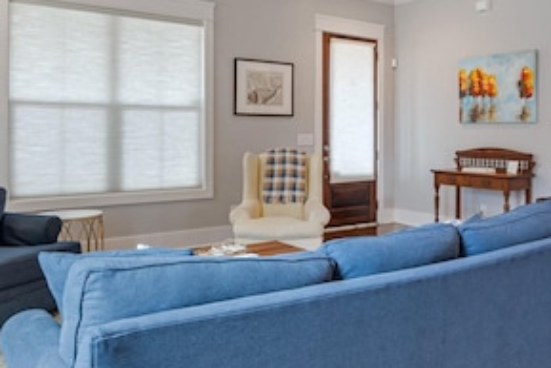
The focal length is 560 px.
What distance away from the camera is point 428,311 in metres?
1.74

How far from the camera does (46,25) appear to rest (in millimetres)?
4771

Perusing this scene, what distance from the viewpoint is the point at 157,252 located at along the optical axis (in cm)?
162

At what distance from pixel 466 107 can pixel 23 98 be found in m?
4.24

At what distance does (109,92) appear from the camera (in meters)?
5.07

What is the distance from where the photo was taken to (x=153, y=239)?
5383 mm

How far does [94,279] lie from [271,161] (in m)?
3.71

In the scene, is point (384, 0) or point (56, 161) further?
point (384, 0)

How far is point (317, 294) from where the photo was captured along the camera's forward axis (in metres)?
1.54

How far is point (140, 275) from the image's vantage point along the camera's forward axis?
55.2 inches

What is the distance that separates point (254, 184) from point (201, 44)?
1505 millimetres

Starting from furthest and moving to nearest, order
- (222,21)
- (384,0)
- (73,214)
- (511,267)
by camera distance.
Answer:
(384,0)
(222,21)
(73,214)
(511,267)

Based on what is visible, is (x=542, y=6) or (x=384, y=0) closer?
(x=542, y=6)

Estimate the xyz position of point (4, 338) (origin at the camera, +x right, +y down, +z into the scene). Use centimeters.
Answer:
(-78, 44, 181)

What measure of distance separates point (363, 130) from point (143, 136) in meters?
2.65

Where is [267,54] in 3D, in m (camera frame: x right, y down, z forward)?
(-0.06, -1.37, 5.82)

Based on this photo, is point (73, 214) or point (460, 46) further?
point (460, 46)

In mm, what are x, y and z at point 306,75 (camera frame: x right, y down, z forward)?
(352, -1208, 6075)

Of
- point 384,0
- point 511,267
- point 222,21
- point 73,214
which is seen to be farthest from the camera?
point 384,0

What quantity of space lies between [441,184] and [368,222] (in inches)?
48.2

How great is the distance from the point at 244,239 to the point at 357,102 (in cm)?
270

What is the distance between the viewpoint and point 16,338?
1738 mm

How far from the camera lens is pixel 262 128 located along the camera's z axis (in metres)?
5.88
